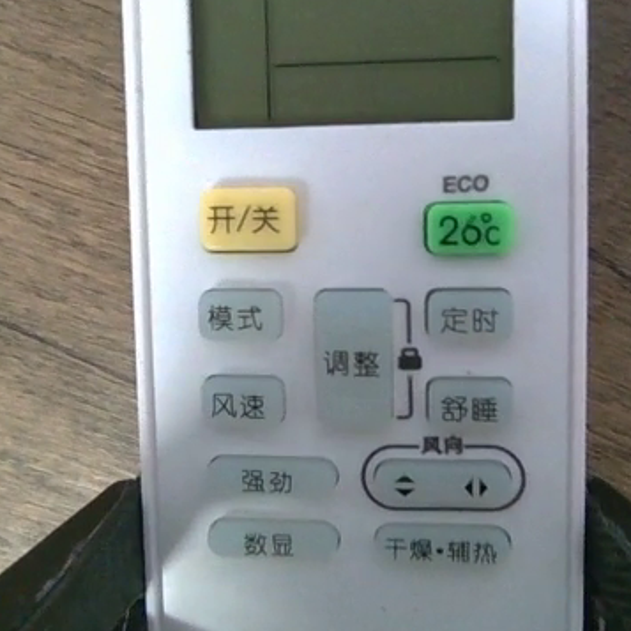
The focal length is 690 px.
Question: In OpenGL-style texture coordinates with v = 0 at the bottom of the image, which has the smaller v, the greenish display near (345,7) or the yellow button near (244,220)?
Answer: the yellow button

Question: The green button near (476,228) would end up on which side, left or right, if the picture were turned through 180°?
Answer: left

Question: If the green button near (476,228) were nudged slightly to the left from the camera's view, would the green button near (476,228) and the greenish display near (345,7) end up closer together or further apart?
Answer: closer together

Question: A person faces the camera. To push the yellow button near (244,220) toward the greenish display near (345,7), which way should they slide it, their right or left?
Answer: left

